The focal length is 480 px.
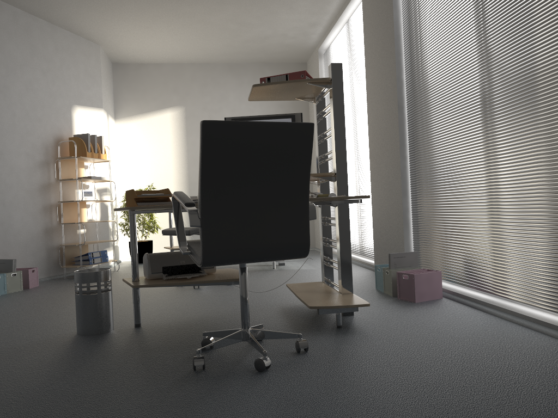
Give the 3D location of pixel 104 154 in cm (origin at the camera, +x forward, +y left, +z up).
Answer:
(593, 214, 67)

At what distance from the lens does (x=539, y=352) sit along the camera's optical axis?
2.11 meters

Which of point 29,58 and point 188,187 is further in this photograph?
point 188,187

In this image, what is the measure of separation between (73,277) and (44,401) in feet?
13.3

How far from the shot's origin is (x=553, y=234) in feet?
8.01

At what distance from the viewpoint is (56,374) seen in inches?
83.9

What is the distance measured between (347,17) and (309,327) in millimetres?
4300

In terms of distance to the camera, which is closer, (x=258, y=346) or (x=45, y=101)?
(x=258, y=346)

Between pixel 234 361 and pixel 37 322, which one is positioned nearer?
pixel 234 361

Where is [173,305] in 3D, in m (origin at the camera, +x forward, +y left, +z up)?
(3.59, 0.79, -0.72)

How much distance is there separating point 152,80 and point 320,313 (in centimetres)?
576

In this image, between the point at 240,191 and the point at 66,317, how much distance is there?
6.68 feet

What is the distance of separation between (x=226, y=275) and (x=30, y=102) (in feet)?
12.3

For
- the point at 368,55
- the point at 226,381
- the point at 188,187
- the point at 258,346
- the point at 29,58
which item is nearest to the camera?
the point at 226,381

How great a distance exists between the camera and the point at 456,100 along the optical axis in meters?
3.31

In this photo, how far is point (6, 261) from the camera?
4.68 meters

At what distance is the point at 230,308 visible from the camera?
3.39 metres

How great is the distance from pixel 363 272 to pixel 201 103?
4055 millimetres

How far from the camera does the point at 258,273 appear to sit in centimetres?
515

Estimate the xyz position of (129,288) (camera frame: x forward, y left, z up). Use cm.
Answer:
(451, 139, -74)

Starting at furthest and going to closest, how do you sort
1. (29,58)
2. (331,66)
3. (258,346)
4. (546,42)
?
(29,58), (331,66), (546,42), (258,346)

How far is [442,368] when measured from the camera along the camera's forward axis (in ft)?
6.45

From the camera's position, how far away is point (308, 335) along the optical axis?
257 centimetres
